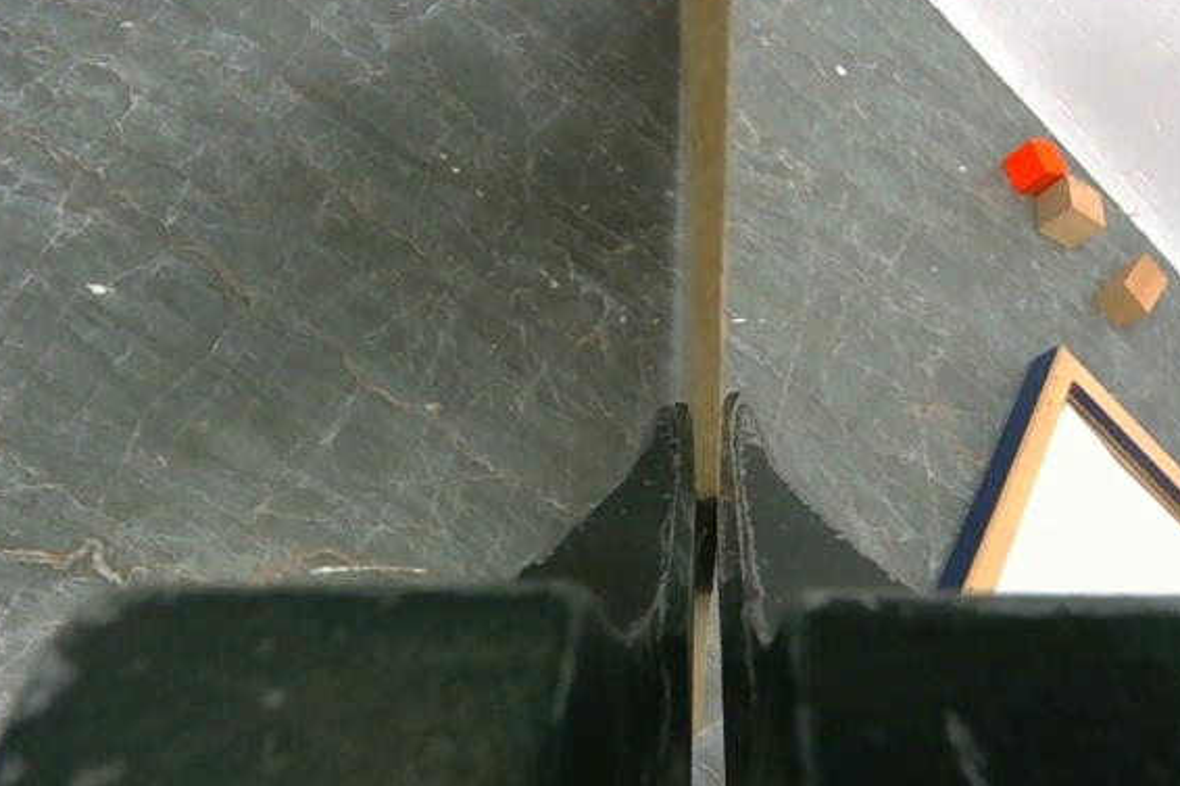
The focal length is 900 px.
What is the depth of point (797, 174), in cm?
47.2
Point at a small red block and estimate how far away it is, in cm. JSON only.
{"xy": [1033, 163], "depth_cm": 57.2}
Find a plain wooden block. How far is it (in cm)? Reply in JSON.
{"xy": [1070, 205], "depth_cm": 55.5}
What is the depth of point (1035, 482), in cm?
45.2
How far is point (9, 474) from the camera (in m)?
0.240
